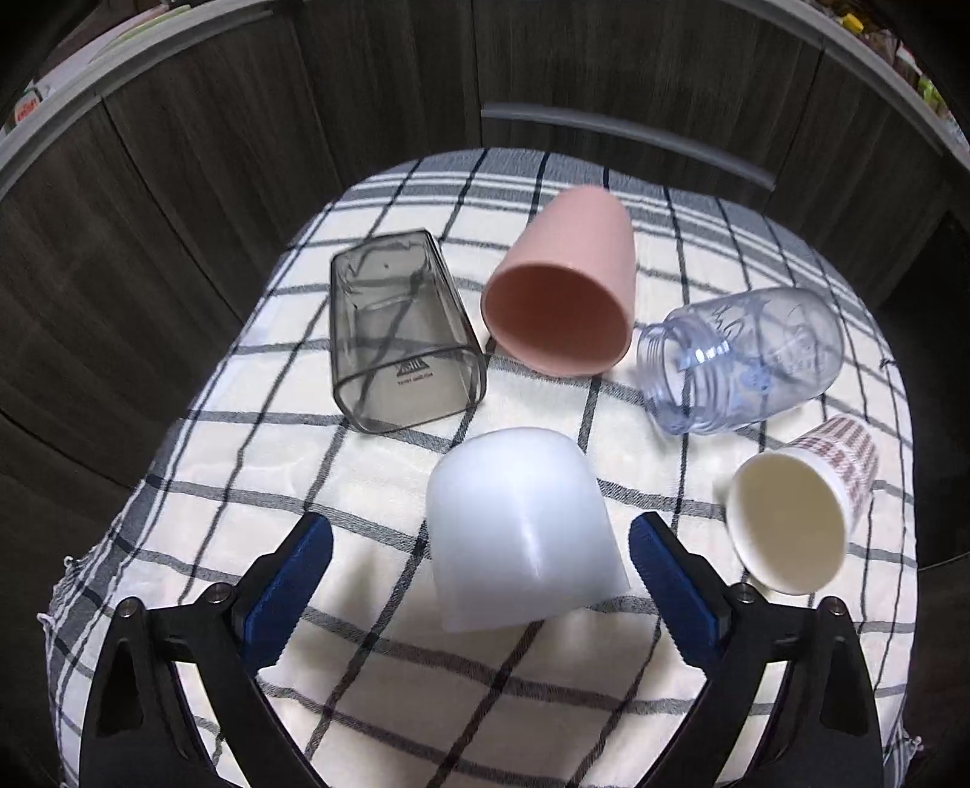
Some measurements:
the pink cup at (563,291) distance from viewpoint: 17.7 cm
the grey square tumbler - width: 6.0 cm
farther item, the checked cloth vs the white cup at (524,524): The checked cloth
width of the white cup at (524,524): 6.0 cm
